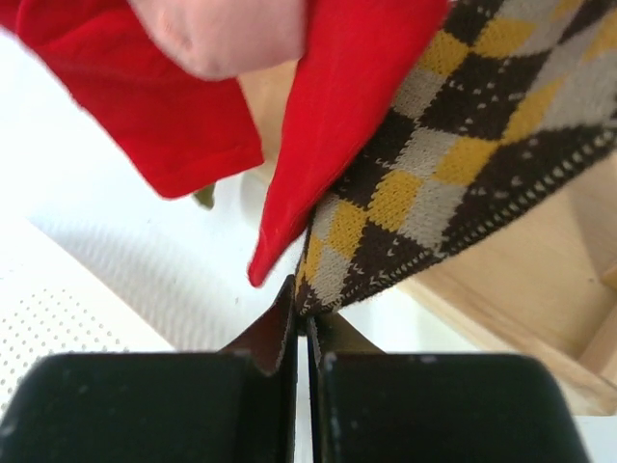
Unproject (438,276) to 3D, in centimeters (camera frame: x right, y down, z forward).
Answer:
(8.9, 3.0, 25.4)

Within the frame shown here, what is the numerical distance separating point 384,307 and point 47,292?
31.4cm

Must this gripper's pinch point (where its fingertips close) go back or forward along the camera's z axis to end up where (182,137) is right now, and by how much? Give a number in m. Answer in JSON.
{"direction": "forward", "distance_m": 0.063}

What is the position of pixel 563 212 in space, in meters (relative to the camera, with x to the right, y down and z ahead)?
(0.210, -0.016, 0.305)

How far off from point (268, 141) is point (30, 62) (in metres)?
0.408

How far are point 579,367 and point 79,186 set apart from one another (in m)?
0.473

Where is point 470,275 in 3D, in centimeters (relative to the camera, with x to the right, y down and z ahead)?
(13.0, 3.4, 29.7)

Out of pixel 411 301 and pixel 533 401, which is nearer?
pixel 533 401

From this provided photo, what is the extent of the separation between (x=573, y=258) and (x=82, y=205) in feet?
1.521

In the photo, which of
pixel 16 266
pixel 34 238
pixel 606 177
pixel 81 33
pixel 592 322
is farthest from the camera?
pixel 34 238

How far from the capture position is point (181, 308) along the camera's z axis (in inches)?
13.06

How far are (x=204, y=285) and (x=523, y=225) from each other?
0.276 metres

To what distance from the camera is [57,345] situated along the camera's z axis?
33.1 centimetres

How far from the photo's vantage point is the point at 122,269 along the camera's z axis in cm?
35.9

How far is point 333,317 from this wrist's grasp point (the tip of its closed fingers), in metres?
0.050

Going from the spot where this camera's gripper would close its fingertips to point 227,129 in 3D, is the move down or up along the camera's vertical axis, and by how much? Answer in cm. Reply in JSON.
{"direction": "up", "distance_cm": 8.1}

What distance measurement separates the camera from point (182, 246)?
35.9 cm

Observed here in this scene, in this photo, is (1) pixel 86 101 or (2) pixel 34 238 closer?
(1) pixel 86 101

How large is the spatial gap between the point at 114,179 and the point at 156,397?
43.3cm

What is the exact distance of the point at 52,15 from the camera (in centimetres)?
14.3

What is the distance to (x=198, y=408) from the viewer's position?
0.031 meters

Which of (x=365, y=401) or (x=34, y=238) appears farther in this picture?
(x=34, y=238)

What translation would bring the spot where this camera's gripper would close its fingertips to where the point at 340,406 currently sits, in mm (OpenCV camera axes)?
(5, -6, -116)

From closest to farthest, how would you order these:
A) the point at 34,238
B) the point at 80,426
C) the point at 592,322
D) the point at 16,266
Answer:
the point at 80,426, the point at 592,322, the point at 16,266, the point at 34,238

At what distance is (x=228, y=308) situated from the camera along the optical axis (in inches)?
12.78

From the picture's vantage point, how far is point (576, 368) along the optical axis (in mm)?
216

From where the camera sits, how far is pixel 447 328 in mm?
288
